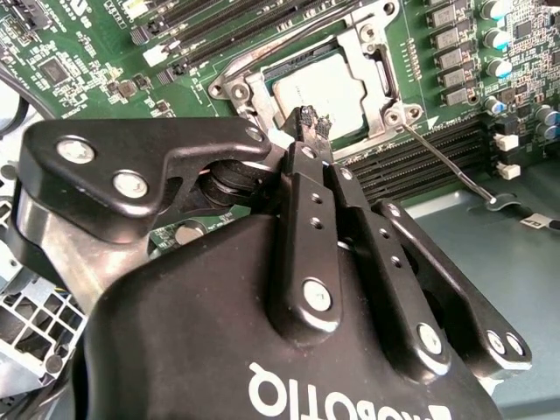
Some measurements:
How much more distant from the viewpoint is the spot at pixel (102, 76) than the spot at pixel (350, 341) in centimeters? Number only. Answer: 10.7
I'm trying to figure out if the spot at pixel (535, 389) or the spot at pixel (178, 101) is closer to the camera. Which? Answer: spot at pixel (535, 389)
How far from the camera would you say the spot at pixel (63, 186) is in centimeters? Number only. Answer: 7.1
How far does the camera sit from the spot at pixel (423, 152) in centimeters? Number only. Answer: 20.5
distance from camera to the spot at pixel (536, 270) in centimeters? Number only. Answer: 16.7
How long would a straight line from the spot at pixel (423, 152) to the spot at pixel (178, 101) be in centimeters? Number only. Answer: 14.4
If I drew a straight line from the spot at pixel (535, 389) to the spot at pixel (102, 76), how long would it be in centimeters? Number only. Answer: 24.2
